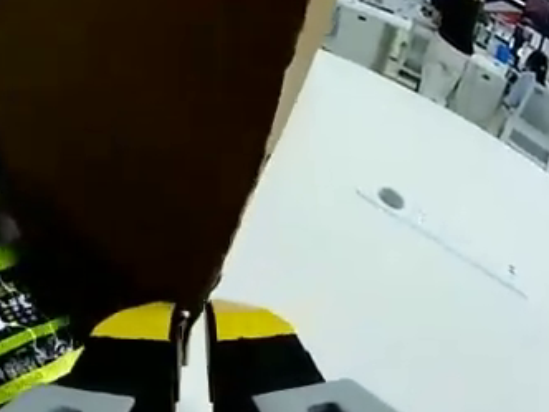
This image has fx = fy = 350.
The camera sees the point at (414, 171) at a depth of 52.0 cm.
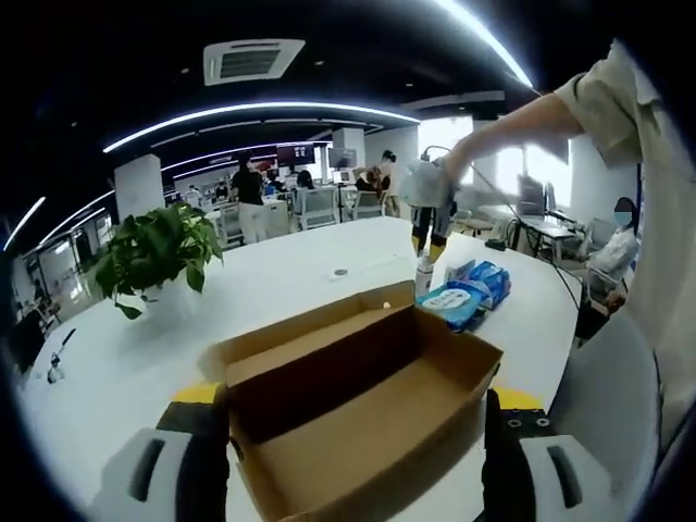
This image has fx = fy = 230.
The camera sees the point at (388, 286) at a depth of 39.8 cm.
